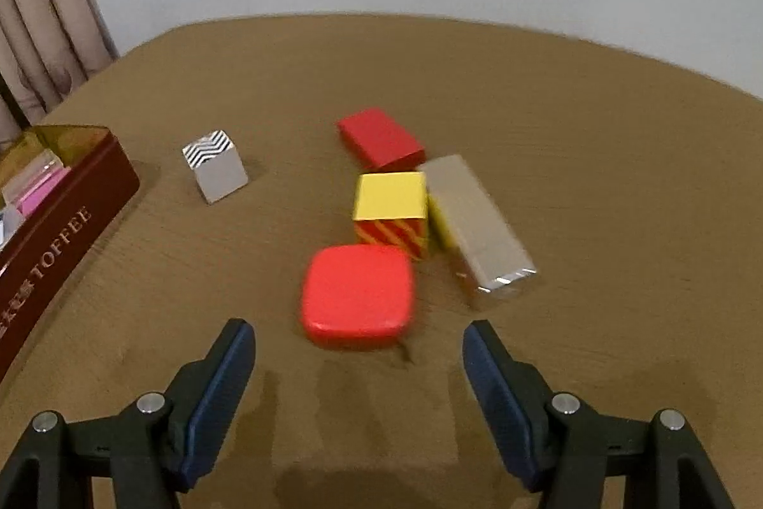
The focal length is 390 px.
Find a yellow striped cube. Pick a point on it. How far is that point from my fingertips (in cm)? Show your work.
Where the fingertips would meet: at (362, 326), depth: about 12.9 cm
Yellow striped cube: at (392, 212), depth: about 16.7 cm
Ahead = object depth - fingertip depth = 16.7 - 12.9 = 3.8 cm
Right of the fingertips: about 1.3 cm
Down from the fingertips: about -3.9 cm
Total distance = sqrt(ahead^2 + right^2 + down^2) = sqrt(3.8^2 + 1.3^2 + (-3.9)^2) = 5.6 cm
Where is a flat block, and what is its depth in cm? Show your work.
Position in the image: (381, 139)
Edges: (356, 159), (402, 126)
Apparent size = sqrt((402 - 356)^2 + (159 - 126)^2) = 57 px
Actual size: about 3.5 cm
Distance = focal length * actual size / apparent size = 390 * 3.5 / 57 = 23.9 cm
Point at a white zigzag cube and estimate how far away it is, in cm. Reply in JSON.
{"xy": [215, 164], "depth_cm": 22.1}
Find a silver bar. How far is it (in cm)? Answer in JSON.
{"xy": [476, 222], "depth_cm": 17.0}
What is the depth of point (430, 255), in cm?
18.1
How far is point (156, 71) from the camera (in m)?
0.44
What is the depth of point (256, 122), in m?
0.29
